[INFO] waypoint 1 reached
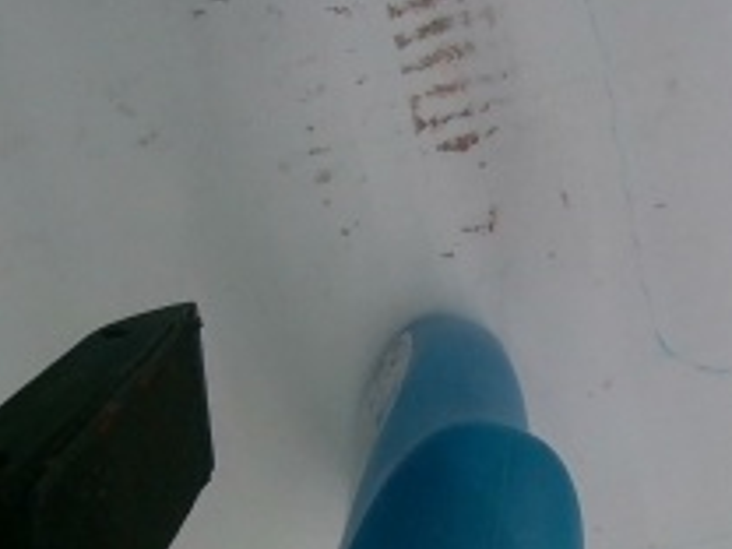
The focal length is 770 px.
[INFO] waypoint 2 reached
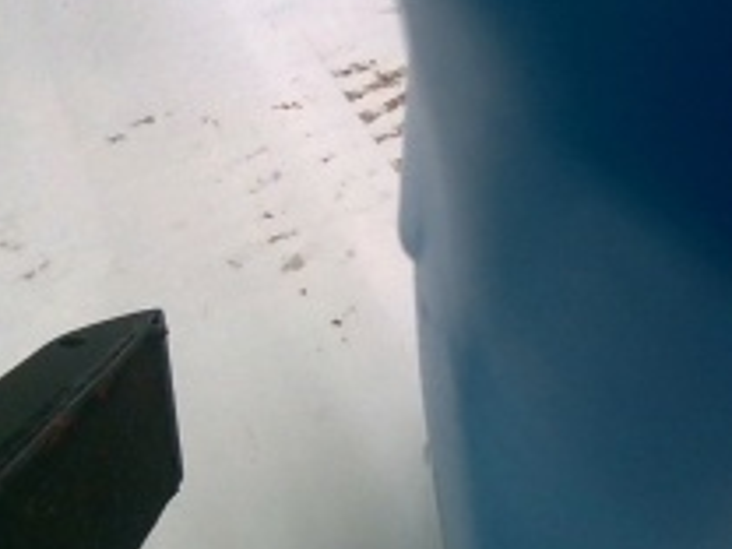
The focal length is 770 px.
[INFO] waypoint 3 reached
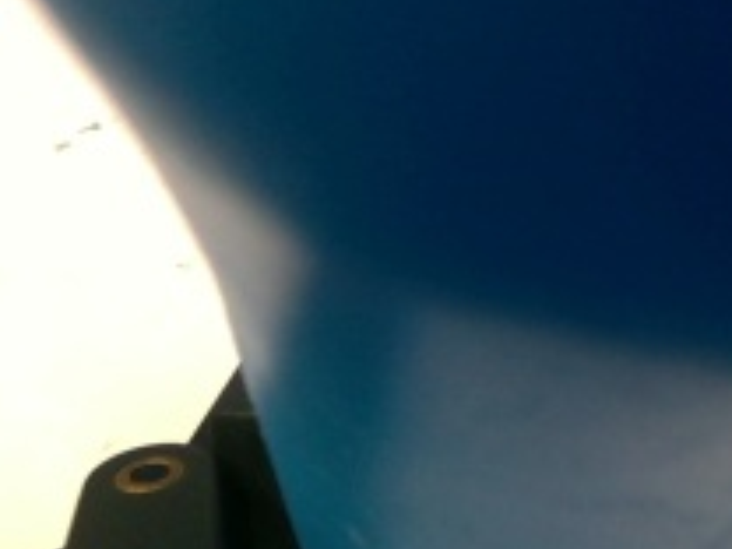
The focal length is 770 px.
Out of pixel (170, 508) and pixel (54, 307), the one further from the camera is pixel (54, 307).
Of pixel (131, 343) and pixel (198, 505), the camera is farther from pixel (131, 343).
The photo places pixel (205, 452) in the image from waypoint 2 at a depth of 17.7 cm.
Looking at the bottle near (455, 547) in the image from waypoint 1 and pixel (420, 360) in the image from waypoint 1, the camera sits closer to the bottle near (455, 547) in the image from waypoint 1.
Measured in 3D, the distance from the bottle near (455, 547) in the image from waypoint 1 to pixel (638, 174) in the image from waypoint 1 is 20.1 cm.
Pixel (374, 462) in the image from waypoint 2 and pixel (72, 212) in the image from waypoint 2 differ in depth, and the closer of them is pixel (374, 462) in the image from waypoint 2.
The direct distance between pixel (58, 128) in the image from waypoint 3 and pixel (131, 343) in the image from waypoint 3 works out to 8.8 cm.
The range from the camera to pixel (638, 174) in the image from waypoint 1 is 29.7 cm.
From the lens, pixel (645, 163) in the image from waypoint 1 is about 29.7 cm away.
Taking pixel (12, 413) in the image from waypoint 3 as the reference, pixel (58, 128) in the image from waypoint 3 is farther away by 6.0 cm.
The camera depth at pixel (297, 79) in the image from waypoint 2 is 25.5 cm.
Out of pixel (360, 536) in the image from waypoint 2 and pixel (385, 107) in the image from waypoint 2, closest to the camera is pixel (360, 536) in the image from waypoint 2.
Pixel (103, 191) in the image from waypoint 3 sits 23.2 cm from the camera.
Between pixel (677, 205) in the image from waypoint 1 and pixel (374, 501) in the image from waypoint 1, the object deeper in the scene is pixel (677, 205) in the image from waypoint 1.
